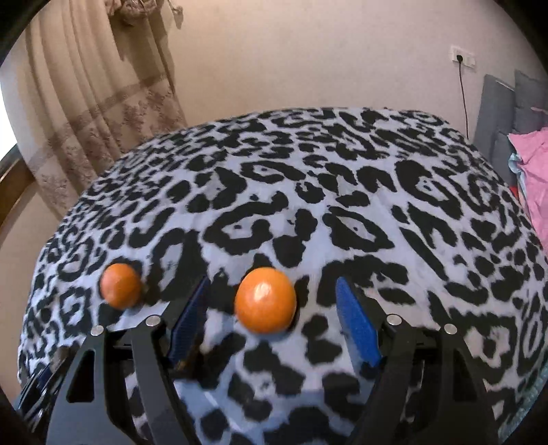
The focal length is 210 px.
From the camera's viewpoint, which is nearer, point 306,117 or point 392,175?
point 392,175

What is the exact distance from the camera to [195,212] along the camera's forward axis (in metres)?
0.199

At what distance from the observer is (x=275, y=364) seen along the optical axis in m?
0.110

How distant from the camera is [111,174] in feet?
1.070

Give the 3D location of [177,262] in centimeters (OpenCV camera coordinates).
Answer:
(-8.1, 3.3, 16.8)

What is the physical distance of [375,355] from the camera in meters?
0.060

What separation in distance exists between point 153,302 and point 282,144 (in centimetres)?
23.3

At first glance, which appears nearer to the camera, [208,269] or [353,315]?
[353,315]

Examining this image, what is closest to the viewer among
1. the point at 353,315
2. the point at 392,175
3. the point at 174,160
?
the point at 353,315

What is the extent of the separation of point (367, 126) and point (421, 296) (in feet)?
0.822

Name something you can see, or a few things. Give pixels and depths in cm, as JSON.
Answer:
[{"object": "smaller orange", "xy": [120, 285], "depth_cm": 13.3}, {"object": "big orange", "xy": [265, 301], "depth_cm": 11.1}]

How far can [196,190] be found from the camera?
0.224 m

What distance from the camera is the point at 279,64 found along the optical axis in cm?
76.2

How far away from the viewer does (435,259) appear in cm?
12.6

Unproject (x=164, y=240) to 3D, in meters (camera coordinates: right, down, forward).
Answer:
(-0.103, 0.016, 0.184)

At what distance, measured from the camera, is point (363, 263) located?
0.139 metres

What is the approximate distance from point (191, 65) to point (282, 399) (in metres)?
1.234

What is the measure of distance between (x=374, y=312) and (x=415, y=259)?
0.081m
